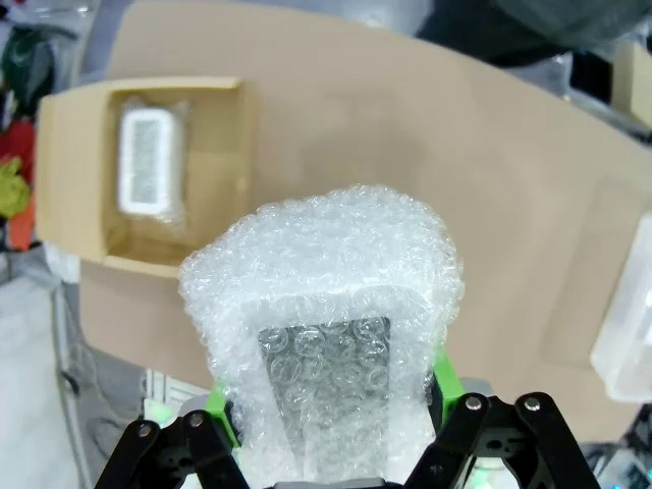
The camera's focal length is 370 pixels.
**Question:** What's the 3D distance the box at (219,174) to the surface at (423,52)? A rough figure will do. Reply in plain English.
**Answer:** The straight-line distance between the box at (219,174) and the surface at (423,52) is 13 inches.

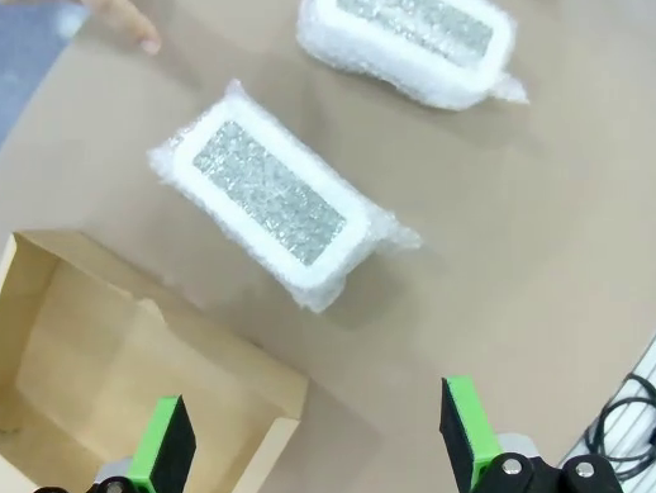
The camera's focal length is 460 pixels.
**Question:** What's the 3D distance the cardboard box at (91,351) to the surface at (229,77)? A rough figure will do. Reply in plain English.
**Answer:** The straight-line distance between the cardboard box at (91,351) and the surface at (229,77) is 10 inches.

